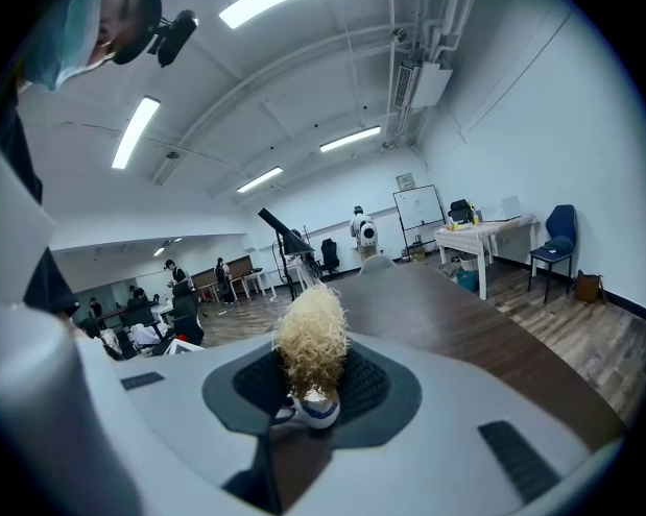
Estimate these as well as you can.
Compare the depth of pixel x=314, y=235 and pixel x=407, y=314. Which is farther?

pixel x=314, y=235

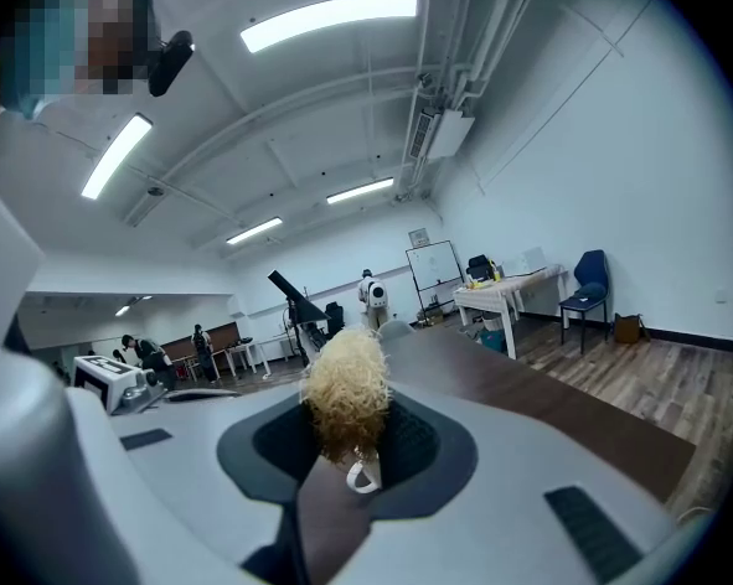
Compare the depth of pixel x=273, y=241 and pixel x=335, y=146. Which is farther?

pixel x=273, y=241

